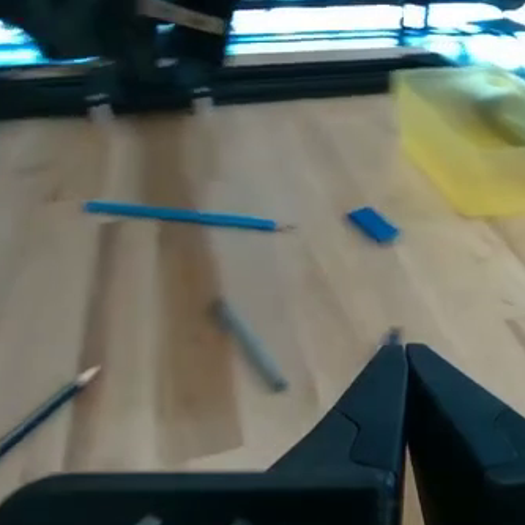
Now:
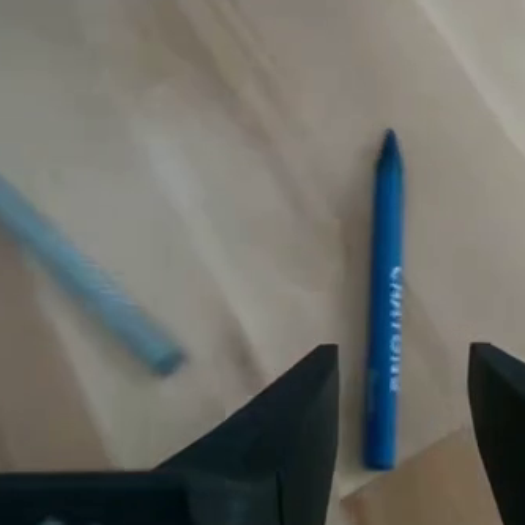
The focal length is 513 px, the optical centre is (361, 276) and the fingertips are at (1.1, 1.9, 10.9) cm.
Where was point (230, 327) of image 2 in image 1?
[309, 378]
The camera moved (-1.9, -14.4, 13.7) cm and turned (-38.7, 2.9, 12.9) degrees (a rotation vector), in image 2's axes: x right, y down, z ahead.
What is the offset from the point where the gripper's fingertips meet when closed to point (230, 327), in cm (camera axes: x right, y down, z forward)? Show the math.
Same point in image 1: (309, 378)
Lens distortion: small
Without the rotation = (309, 378) rotated by (38.7, -2.9, -12.9) degrees = (259, 27)
Parallax in y = 27 - 327 = -300 px
Pixels from centre = 27 - 276 = -249 px
Depth = (focal length * move down - pixels from centre * move ahead) / parallax = (513 * (-14.4) - (-249) * 13.7) / (-300) = (-7387.2 - (-3411.3)) / (-300) = -3975.9 / (-300) = 13.3 cm
Right of the camera = (x - centre x) * depth / focal length = (230 - 361) * 13.3 / 513 = -3.4 cm
Down from the camera = (y - centre y) * depth / focal length = (327 - 276) * 13.3 / 513 = 1.3 cm
From the fingertips = (right, down, depth) - fingertips = (-3.4, 1.3, 13.3) - (1.1, 1.9, 10.9) = (-4.5, -0.6, 2.4) cm
If I closed now, would that point be between the fingertips? no
